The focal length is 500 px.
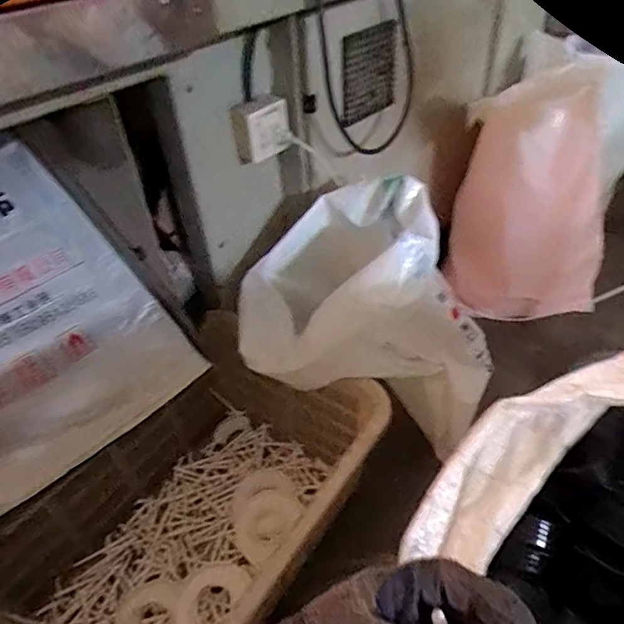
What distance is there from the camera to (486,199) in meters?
1.173

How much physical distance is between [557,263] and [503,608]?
41.56 inches

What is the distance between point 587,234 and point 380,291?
0.679 m

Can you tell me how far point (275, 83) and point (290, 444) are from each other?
68.8 centimetres

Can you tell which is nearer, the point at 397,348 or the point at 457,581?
the point at 457,581

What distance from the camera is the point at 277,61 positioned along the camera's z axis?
2.576 feet

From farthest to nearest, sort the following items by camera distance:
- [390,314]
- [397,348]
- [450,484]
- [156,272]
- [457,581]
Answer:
[156,272], [397,348], [390,314], [450,484], [457,581]

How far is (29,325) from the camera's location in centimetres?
85.8

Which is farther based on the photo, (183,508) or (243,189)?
(183,508)

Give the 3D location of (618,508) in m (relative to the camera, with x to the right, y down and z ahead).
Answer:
(0.238, 0.153, 0.387)

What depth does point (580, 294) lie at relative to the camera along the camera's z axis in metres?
1.251

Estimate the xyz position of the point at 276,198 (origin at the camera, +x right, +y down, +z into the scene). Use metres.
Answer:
(-0.065, -0.209, 0.911)

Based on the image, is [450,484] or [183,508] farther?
[183,508]

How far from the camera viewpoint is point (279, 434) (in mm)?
1047

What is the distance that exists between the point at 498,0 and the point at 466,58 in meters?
0.129

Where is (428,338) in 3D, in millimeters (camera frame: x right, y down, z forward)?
(200, 46, 852)

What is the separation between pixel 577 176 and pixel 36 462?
1133 mm

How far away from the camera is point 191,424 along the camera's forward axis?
1.003m

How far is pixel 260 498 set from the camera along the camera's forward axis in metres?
0.949

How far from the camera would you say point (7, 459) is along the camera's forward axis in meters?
0.766

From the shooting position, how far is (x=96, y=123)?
0.686 meters

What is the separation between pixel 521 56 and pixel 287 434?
42.56 inches

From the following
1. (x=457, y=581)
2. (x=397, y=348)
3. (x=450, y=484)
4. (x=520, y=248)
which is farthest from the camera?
(x=520, y=248)
